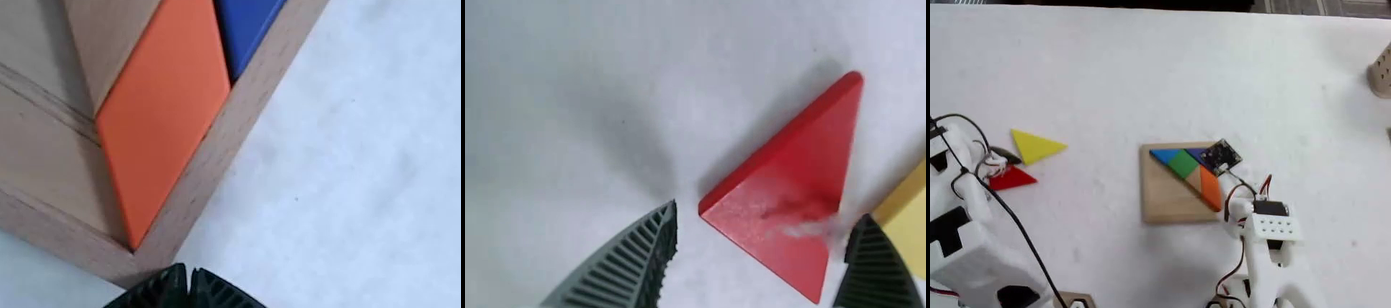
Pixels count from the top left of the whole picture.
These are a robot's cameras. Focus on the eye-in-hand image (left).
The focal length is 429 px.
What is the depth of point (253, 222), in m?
0.125
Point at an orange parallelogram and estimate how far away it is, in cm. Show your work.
Location: (163, 112)
Edges: (114, 86), (202, 138)
Span in the image = √((202 - 114)² + (138 - 86)²) = 102 px
True span ≈ 2.5 cm
Distance = focal length · true span / span in the image = 429 · 2.5 / 102 = 10.5 cm
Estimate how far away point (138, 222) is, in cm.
11.1
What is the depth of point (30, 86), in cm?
10.7
